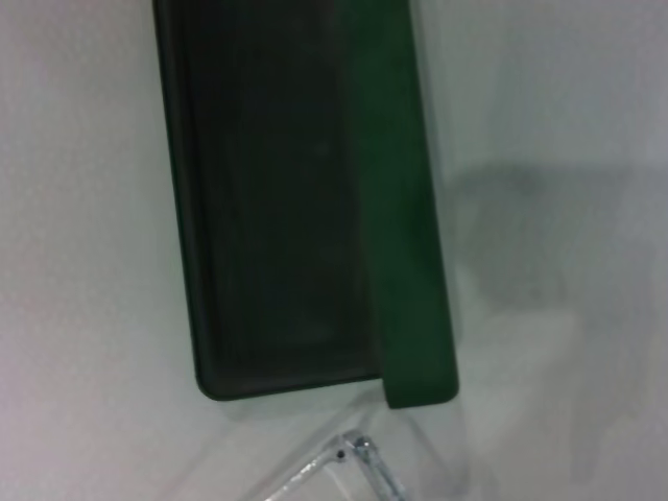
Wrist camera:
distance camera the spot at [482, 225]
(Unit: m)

Its depth is about 0.230 metres.

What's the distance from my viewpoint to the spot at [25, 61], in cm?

It's about 21.0 centimetres away.

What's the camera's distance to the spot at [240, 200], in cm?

That's 20.9 centimetres.

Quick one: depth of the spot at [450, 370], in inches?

Its depth is about 5.8 inches.

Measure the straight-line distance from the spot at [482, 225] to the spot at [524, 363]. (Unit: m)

They're about 0.052 metres apart.

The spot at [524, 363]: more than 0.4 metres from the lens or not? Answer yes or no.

no

